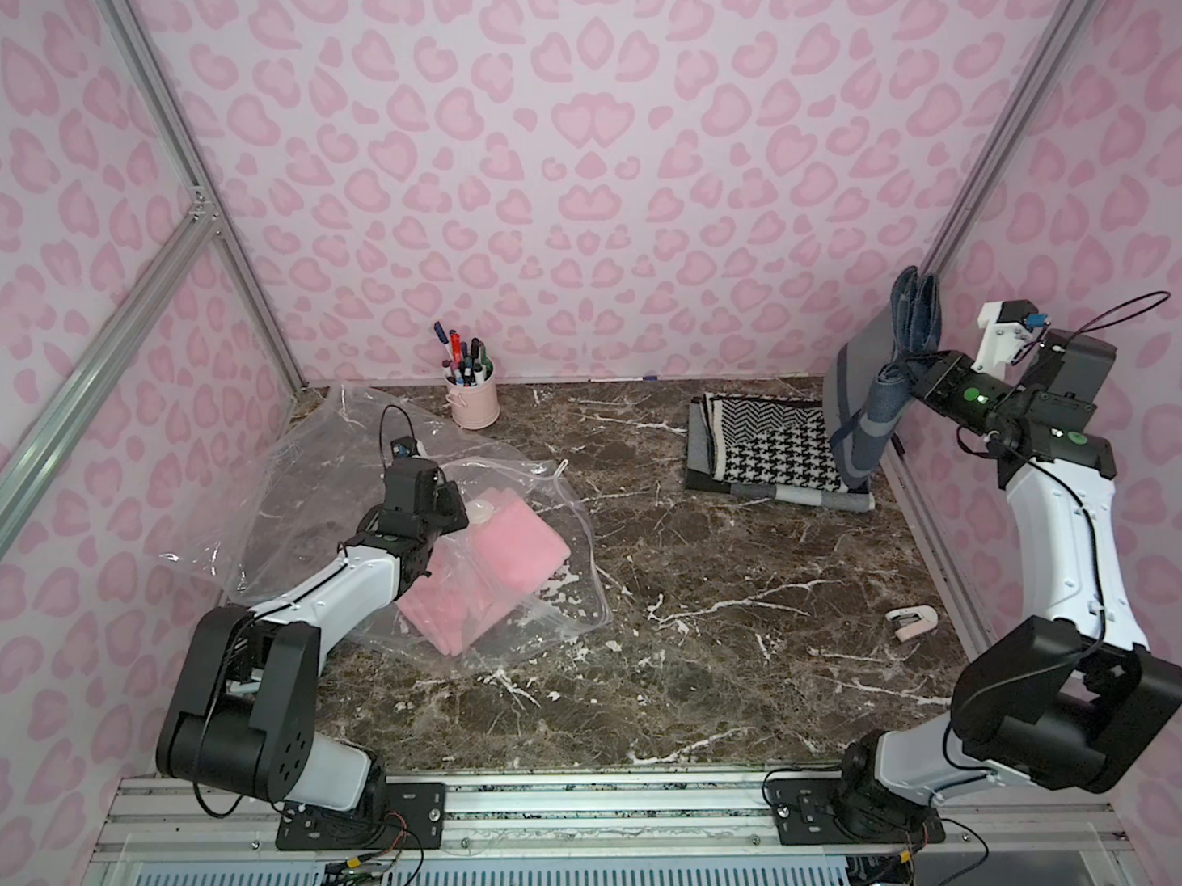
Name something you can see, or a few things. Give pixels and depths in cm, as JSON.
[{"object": "grey black checked blanket", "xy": [853, 502], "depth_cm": 100.8}, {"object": "blue capped pen", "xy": [438, 330], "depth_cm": 109.0}, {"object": "white pink bag clip", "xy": [911, 622], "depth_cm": 88.7}, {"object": "pink metal pen cup", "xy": [478, 408], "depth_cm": 112.5}]
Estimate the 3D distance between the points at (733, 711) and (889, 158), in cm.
85.6
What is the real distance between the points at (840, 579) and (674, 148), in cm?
72.0
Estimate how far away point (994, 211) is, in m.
0.935
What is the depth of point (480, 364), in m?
1.080
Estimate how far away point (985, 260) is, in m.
0.965
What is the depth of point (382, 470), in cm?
71.9
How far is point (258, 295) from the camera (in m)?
1.079
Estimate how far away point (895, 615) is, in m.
0.897
